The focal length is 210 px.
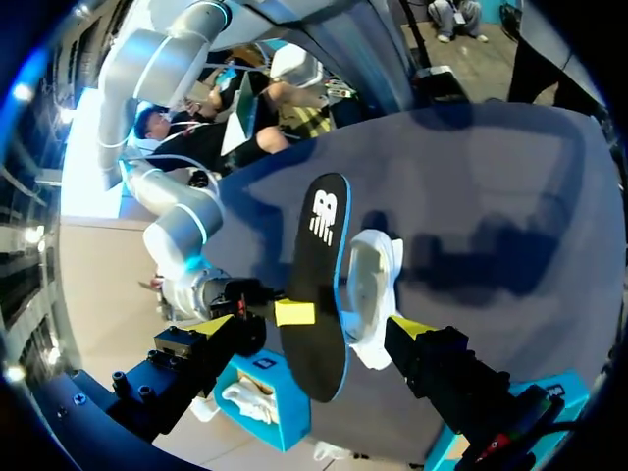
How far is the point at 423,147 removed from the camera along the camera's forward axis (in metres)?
0.373

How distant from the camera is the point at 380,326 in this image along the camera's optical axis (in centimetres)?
31.5

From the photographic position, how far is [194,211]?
348 millimetres

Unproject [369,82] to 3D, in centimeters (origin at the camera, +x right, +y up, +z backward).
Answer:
(21.0, 57.6, -57.8)

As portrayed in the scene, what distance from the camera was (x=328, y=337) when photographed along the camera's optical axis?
0.188 meters

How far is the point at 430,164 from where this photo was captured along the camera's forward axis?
366 mm

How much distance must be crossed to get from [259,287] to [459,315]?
1.231 ft

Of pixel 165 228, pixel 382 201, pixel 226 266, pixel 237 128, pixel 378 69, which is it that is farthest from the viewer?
pixel 237 128

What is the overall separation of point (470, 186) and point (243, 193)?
2.264ft

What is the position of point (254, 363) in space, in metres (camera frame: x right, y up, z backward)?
(-0.164, -0.351, -0.501)

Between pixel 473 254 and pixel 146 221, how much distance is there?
2430 mm

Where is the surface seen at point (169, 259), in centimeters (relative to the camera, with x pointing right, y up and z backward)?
(-25.5, -3.4, -30.7)

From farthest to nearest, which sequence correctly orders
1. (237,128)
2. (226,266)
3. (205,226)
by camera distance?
(237,128), (226,266), (205,226)

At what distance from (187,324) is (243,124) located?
65.02 inches

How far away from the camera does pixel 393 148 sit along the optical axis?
1.355 ft

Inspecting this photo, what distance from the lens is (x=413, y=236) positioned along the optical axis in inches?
15.14

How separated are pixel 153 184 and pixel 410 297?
24.04 inches

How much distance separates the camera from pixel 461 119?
31.3 centimetres

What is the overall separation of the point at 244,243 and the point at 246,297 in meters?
0.474

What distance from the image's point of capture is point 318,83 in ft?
4.155

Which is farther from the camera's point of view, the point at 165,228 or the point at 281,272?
the point at 281,272

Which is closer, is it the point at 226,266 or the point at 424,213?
the point at 424,213

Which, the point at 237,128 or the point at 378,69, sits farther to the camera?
the point at 237,128
